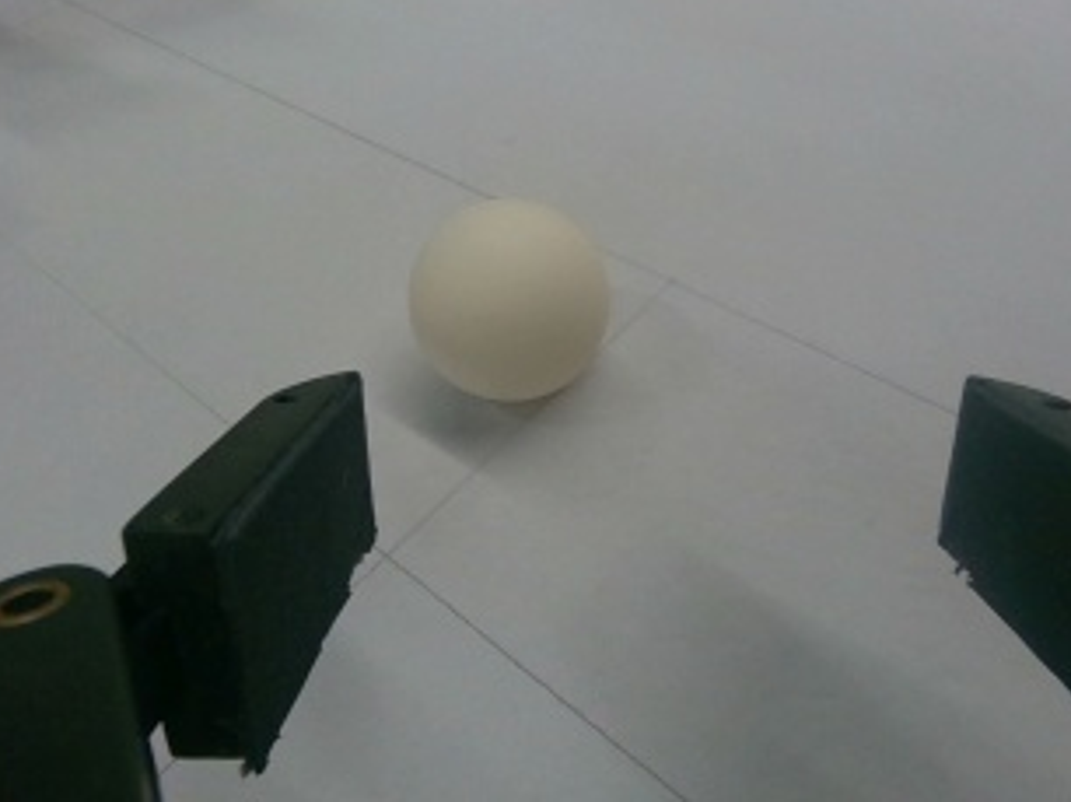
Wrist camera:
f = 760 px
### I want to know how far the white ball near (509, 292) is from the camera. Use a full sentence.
In camera coordinates, the white ball near (509, 292) has a depth of 14.0 cm.

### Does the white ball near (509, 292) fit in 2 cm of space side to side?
no

